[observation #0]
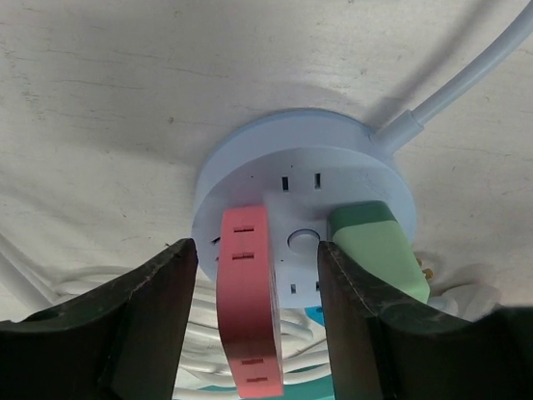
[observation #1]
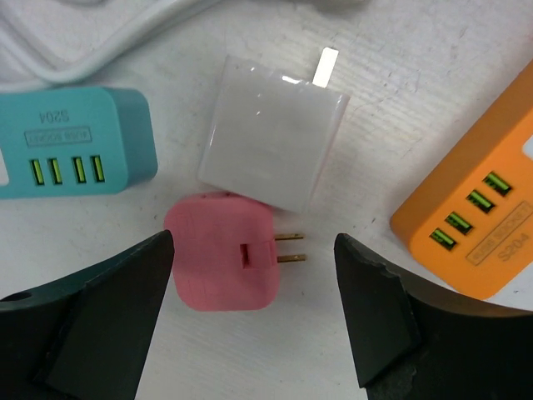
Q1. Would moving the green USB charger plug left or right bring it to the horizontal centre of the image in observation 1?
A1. right

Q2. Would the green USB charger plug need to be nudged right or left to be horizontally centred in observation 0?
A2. left

